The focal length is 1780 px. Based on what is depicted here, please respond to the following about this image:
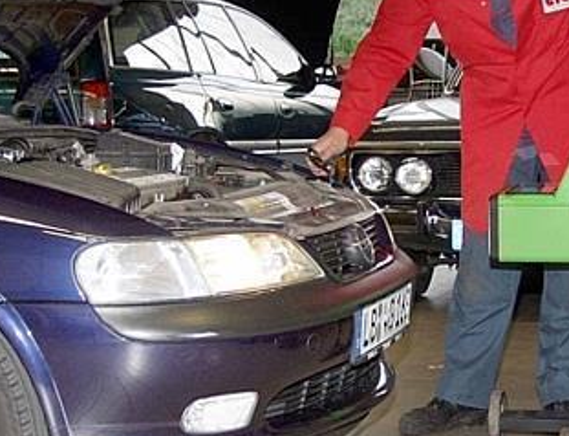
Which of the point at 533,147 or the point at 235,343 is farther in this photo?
the point at 533,147

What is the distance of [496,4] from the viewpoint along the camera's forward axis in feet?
18.9

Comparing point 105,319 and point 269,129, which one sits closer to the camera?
point 105,319

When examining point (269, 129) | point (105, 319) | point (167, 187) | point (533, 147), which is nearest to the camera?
point (105, 319)

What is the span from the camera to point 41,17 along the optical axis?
223 inches

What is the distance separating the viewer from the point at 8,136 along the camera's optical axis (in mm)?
5167

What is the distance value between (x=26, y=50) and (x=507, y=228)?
1717mm

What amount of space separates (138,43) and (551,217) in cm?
589

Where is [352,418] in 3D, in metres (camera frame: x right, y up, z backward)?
(0.18, -0.53, -4.76)

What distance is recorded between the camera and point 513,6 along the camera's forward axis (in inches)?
226

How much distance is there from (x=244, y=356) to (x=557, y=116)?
196 cm

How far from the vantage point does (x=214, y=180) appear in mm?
5280

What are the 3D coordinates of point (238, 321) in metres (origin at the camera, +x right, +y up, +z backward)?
(-0.11, -0.25, -4.28)

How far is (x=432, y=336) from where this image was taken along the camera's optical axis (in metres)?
8.27

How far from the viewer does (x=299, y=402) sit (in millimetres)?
4541

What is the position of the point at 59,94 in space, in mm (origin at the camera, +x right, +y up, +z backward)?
(-757, 415, -5975)

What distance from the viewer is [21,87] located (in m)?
5.99

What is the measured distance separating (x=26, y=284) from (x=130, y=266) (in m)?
0.25

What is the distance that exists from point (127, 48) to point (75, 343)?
669 centimetres

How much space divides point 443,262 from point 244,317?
168 inches

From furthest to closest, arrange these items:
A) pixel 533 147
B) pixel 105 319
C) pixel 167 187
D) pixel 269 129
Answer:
pixel 269 129, pixel 533 147, pixel 167 187, pixel 105 319

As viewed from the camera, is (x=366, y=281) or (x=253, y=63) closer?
(x=366, y=281)

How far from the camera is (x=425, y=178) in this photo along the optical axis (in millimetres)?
8201
